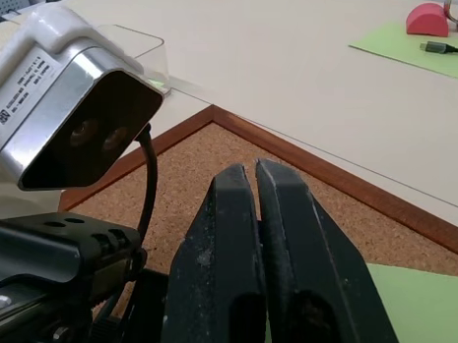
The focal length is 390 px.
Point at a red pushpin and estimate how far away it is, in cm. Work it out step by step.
Position in the image: (427, 19)
Endpoints: (426, 34), (429, 3)
Apparent size = sqrt((429 - 426)^2 + (34 - 3)^2) = 31 px
Actual size ≈ 3.9 cm
Distance = focal length * actual size / apparent size = 390 * 3.9 / 31 = 49.1 cm
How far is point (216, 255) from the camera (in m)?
0.063
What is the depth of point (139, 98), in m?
0.110
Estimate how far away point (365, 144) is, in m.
0.311
